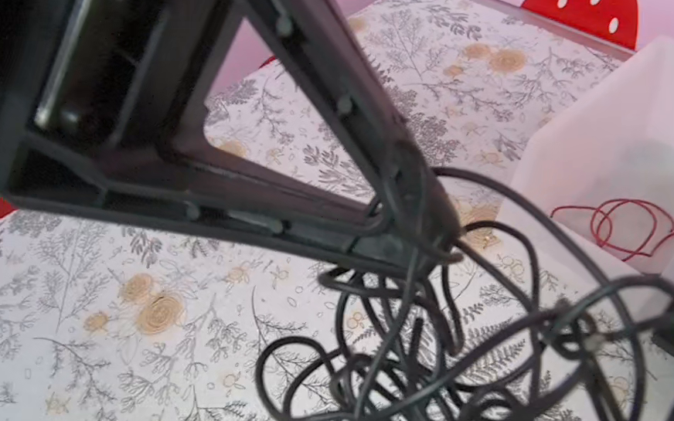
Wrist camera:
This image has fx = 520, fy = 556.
straight-line distance the surface at [298, 207] to the surface at [219, 172] ... 2 cm
more remote of the surface at [495, 117] and the surface at [164, 82] ... the surface at [495, 117]
far object the surface at [655, 174] vs the surface at [224, 41] ... the surface at [655, 174]
